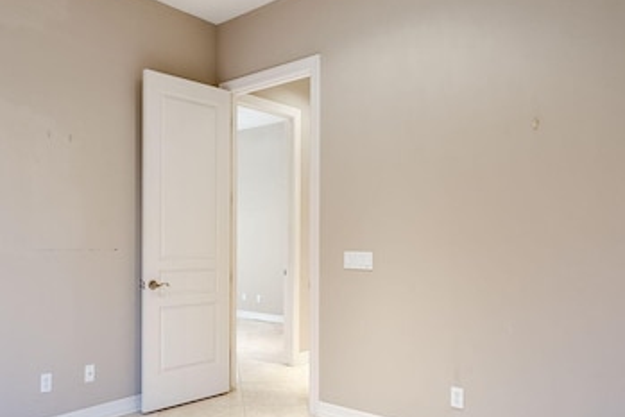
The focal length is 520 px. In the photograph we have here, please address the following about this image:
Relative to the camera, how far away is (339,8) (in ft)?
11.7

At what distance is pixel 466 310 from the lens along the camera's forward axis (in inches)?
118

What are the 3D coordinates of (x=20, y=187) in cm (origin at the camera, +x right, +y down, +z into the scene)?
(-172, -13, 282)

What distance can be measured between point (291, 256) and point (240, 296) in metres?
3.37

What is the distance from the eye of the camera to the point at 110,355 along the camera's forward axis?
3.28m

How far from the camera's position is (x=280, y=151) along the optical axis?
7648 mm

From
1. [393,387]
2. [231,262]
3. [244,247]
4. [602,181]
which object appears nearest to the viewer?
[602,181]

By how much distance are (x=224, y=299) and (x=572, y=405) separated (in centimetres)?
233

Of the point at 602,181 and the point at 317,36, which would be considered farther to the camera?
the point at 317,36

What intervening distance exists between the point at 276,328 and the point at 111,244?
4.19 metres

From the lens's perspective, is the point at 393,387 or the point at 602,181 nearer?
the point at 602,181

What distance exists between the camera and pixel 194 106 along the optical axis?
3.79m

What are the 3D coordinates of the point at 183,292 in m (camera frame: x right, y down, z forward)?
(-0.95, 0.62, 3.64)

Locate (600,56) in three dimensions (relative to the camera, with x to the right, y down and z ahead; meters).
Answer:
(1.31, -0.70, 2.73)

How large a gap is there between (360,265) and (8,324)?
2.18 m

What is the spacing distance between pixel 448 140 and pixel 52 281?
8.19 ft

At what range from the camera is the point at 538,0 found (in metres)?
2.92

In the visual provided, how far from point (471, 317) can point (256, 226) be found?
5.26 metres

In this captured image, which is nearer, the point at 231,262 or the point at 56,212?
the point at 56,212

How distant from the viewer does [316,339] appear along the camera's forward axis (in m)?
3.53

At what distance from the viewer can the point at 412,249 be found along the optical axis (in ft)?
10.5

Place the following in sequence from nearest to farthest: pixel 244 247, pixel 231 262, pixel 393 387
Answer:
1. pixel 393 387
2. pixel 231 262
3. pixel 244 247

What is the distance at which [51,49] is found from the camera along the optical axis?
303 centimetres
